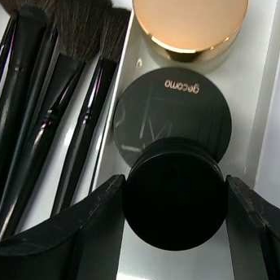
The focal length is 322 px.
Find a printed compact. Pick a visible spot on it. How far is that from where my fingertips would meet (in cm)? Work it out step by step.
Where the fingertips would meet: at (174, 183), depth ~ 14.9 cm
Printed compact: at (171, 111), depth ~ 15.8 cm
Ahead = object depth - fingertip depth = 15.8 - 14.9 = 0.9 cm
Right of the fingertips ~ -0.2 cm
Down from the fingertips ~ -3.4 cm
Straight-line distance = sqrt(ahead**2 + right**2 + down**2) = sqrt(0.9**2 + (-0.2)**2 + (-3.4)**2) = 3.5 cm
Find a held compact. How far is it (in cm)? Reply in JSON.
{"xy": [174, 212], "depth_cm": 13.7}
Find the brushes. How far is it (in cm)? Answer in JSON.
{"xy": [38, 91], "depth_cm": 19.0}
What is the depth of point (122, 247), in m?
0.191
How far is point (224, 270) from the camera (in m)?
0.189
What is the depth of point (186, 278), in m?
0.190
